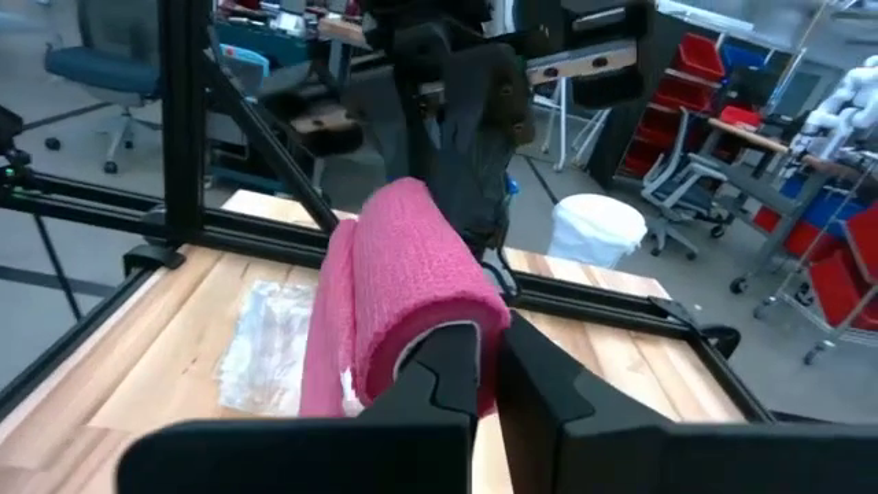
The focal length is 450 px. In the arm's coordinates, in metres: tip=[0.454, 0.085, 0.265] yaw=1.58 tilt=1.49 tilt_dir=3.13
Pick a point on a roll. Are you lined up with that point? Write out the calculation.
Roll: pixel (413, 276)
Where the gripper would land if lowered vertically: below the image
Offset right in the image ≈ -0.020 m
Offset up in the image ≈ -0.005 m, after correcting for the viewing angle (in raw pixels, the point is above the landing spot)
Image right, in the arm's axes = (cos(yaw), sin(yaw)) = (cos(1.58), sin(1.58)) = (-0.009, 1.000)
Image up, in the arm's axes = (-sin(yaw), cos(yaw)) = (-1.000, -0.009)
Move = offset right · image right + offset up · image up = -0.020 · (-0.009, 1.000) + (-0.005) · (-1.000, -0.009) = (0.005, -0.020) m
New position = tip + move = (0.454, 0.085) + (0.005, -0.020) = (0.459, 0.065) m
Distance to move = √(0.005² + (-0.020)²) = 0.021 m
Lined up (within 0.02 m)? 0.021 ≥ 0.02, so no
